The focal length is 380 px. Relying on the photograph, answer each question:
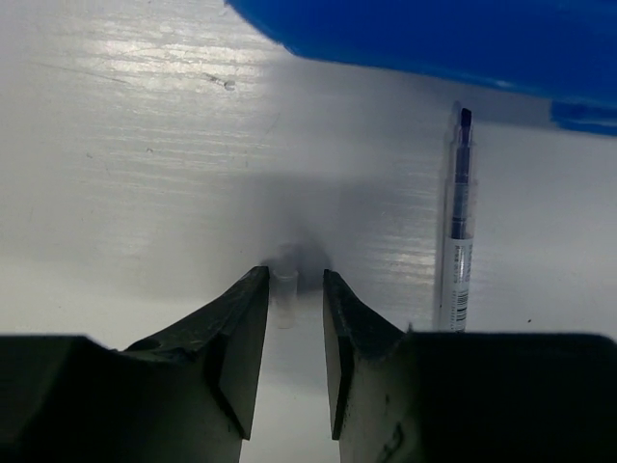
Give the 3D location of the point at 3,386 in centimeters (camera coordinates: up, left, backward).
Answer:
(-1.3, 2.6, -3.2)

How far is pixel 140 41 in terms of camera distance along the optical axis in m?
0.120

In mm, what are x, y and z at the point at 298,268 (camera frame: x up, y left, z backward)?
(-13, 4, -150)

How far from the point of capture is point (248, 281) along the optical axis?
125 mm

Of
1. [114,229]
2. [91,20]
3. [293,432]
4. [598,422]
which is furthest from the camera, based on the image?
[293,432]

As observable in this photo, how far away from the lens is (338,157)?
0.441 ft

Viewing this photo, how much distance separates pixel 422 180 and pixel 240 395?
9.4cm

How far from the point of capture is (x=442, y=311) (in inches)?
6.16

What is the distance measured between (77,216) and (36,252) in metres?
0.024

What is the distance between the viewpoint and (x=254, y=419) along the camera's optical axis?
6.95 inches

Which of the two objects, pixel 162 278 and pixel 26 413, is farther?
pixel 162 278

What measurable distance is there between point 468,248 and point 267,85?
96mm

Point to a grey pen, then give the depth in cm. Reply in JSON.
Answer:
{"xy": [460, 222], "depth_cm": 14.3}

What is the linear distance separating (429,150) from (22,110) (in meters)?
0.140

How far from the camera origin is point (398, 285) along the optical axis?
15.3 cm

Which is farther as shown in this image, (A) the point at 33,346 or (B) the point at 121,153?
(B) the point at 121,153

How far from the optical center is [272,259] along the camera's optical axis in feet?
0.485

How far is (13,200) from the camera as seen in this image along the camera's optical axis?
0.450 feet

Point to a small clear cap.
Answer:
[286,294]
